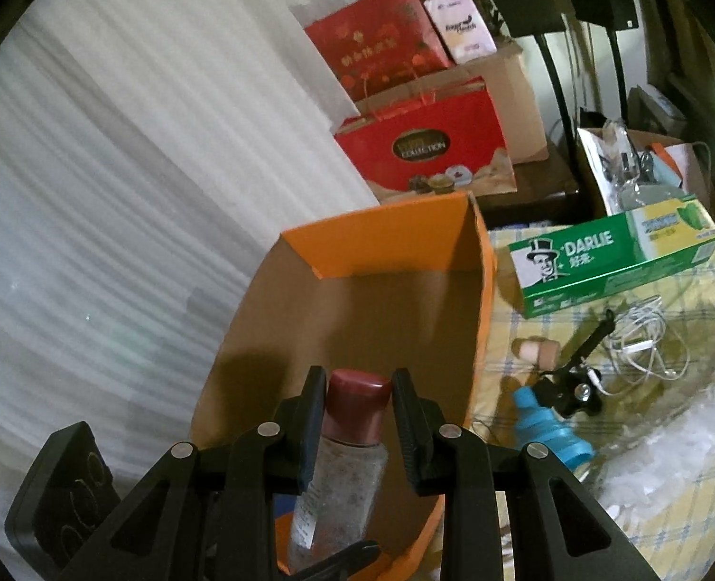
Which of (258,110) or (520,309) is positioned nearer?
(520,309)

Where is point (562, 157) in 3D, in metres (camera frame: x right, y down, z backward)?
(0.466, -0.307, -0.493)

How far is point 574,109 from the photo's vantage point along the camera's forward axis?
593 millimetres

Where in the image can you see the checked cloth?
[690, 515]

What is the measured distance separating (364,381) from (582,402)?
175 millimetres

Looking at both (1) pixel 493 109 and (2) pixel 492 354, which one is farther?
(1) pixel 493 109

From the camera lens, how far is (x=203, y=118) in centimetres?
27.3

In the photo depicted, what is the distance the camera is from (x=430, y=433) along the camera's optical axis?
3.07 inches

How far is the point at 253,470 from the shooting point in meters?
0.060

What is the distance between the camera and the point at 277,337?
13.51 inches

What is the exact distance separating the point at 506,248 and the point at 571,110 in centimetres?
80.5

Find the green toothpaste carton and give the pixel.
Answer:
[617,258]

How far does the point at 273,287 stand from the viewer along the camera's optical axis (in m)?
0.343

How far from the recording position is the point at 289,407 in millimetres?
94

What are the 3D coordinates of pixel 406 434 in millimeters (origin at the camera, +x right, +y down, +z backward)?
(15, 45, -82)

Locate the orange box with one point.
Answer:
(479, 287)

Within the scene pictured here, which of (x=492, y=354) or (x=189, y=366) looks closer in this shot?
(x=492, y=354)

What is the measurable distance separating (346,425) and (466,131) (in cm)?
51.9

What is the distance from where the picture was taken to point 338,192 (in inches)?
18.98

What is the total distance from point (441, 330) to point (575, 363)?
129 millimetres
